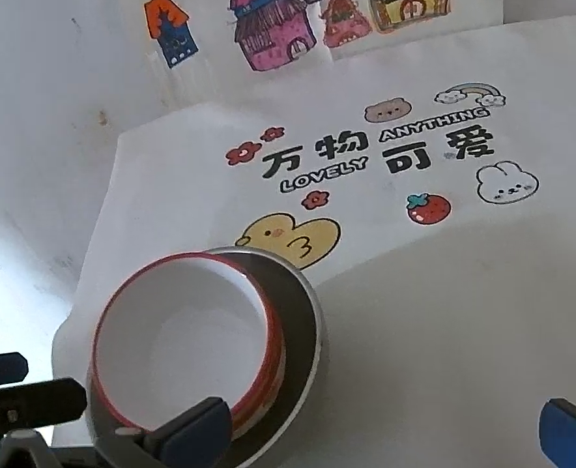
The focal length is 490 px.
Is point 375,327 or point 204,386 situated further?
point 375,327

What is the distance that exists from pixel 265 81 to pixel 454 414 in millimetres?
408

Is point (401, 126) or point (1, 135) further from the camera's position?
point (1, 135)

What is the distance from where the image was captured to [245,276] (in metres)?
0.218

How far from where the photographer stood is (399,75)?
42.9 cm

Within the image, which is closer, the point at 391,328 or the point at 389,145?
the point at 391,328

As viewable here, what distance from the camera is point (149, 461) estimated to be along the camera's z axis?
75 mm

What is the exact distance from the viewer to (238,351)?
0.213m

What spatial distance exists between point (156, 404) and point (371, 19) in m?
0.416

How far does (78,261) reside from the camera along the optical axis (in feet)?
2.238

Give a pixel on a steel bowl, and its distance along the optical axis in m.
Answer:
(309, 329), 0.201 m

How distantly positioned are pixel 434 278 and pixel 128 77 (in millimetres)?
410

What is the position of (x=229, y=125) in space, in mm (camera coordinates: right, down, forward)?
(-59, -105, 460)

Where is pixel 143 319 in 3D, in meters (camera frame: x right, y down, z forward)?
(-0.073, 0.040, 0.230)

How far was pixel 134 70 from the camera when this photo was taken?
494mm

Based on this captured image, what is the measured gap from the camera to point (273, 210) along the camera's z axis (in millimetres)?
347

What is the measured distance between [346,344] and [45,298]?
0.658 m

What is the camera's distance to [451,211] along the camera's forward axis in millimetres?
287
